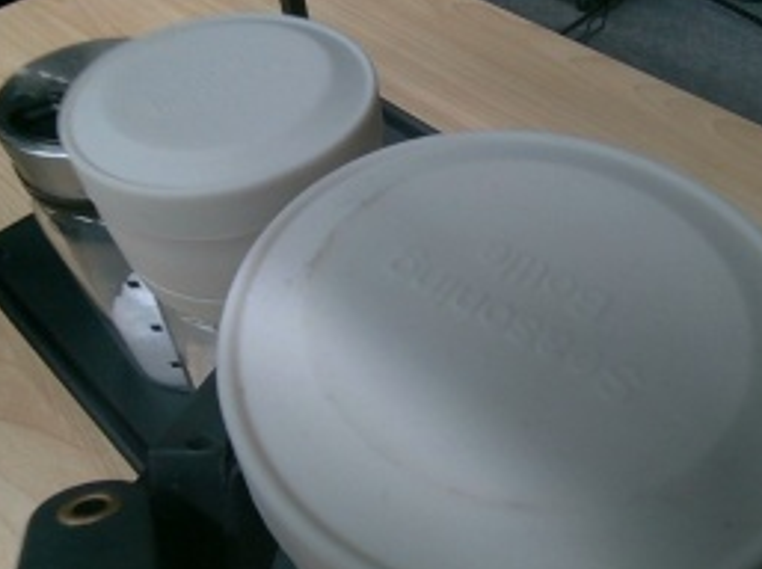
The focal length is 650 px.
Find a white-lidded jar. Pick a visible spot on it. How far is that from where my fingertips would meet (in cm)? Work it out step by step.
Where the fingertips would meet: at (470, 379), depth: about 11.2 cm
White-lidded jar: at (226, 108), depth: about 11.3 cm
Forward = object depth - fingertip depth = 11.3 - 11.2 = 0.1 cm
Right of the fingertips: about -4.3 cm
Down from the fingertips: about -4.8 cm
Distance = sqrt(forward^2 + right^2 + down^2) = sqrt(0.1^2 + (-4.3)^2 + (-4.8)^2) = 6.4 cm
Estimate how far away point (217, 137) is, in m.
0.11
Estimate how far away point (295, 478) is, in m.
0.06
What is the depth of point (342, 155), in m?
0.11
